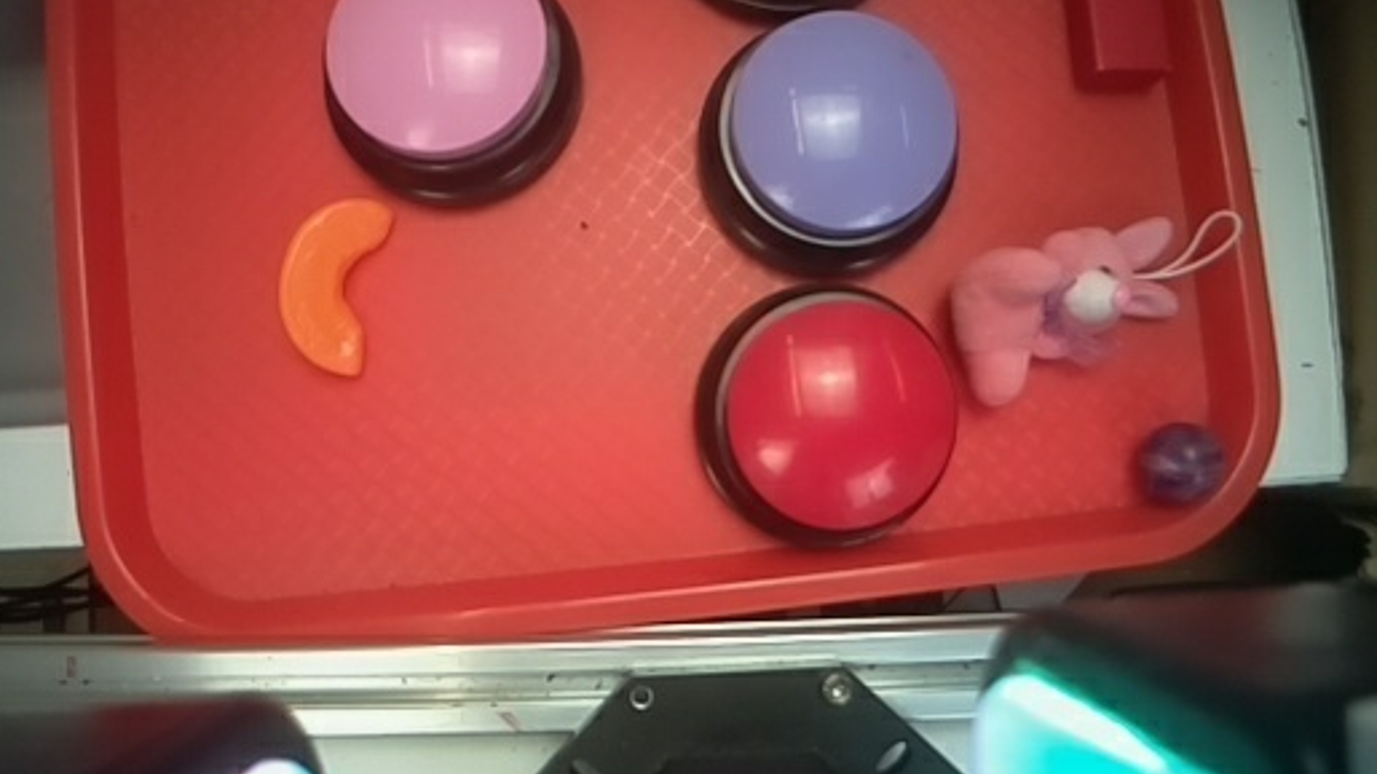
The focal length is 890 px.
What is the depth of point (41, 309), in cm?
31.0
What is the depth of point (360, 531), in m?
0.299
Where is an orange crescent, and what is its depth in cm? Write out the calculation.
Location: (336, 285)
Endpoints: (312, 363), (346, 200)
Size in the image = sqrt((346 - 312)^2 + (363 - 200)^2) = 167 px
Physical size ≈ 5.6 cm
Distance = focal length * physical size / size in the image = 890 * 5.6 / 167 = 29.8 cm
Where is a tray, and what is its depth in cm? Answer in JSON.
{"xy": [121, 528], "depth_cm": 28.8}
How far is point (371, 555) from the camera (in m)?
0.299
